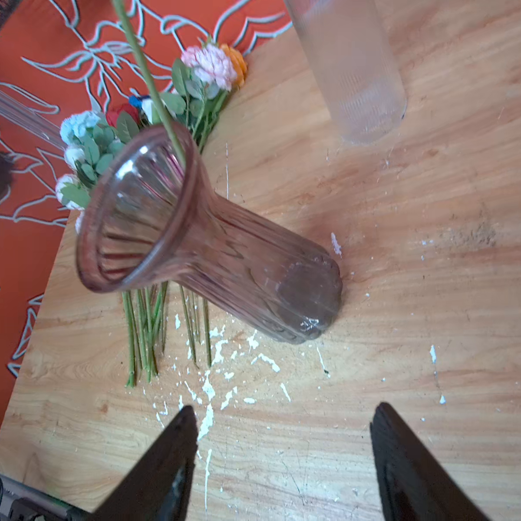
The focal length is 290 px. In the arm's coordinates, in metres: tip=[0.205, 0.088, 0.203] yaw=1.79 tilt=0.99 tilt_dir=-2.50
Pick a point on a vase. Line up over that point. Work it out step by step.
Vase: pixel (242, 245)
Going straight down, the gripper lands at: (405, 397)
Offset right in the image ≈ -0.063 m
Offset up in the image ≈ 0.092 m
Image right, in the arm's axes = (cos(yaw), sin(yaw)) = (cos(1.79), sin(1.79)) = (-0.217, 0.976)
Image up, in the arm's axes = (-sin(yaw), cos(yaw)) = (-0.976, -0.217)
Move = offset right * image right + offset up * image up = -0.063 * (-0.217, 0.976) + 0.092 * (-0.976, -0.217) = (-0.076, -0.081) m
Goal = tip + move = (0.205, 0.088) + (-0.076, -0.081) = (0.129, 0.007) m
Length of the move = sqrt((-0.076)^2 + (-0.081)^2) = 0.111 m
Lined up before moving (within 0.02 m)? 0.111 >= 0.02, so no
